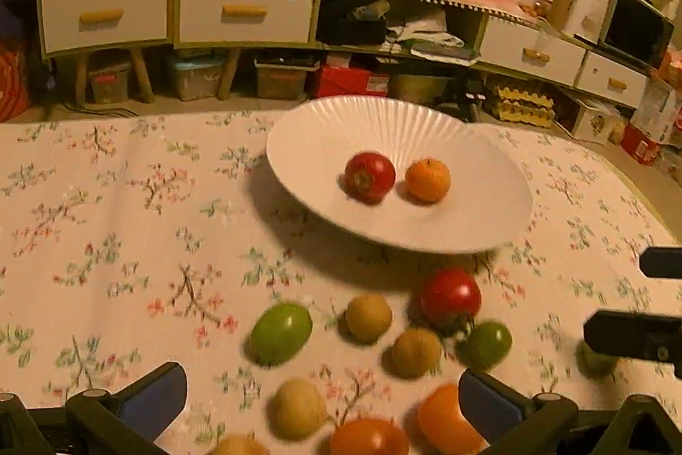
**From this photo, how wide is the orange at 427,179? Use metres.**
0.04 metres.

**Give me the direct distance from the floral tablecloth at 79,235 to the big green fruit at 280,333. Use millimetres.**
167 millimetres.

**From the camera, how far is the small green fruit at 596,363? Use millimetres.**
236 millimetres.

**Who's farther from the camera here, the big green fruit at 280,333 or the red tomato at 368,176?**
The red tomato.

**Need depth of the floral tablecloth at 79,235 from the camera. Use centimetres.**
26 centimetres.

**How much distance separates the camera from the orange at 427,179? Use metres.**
0.32 metres.

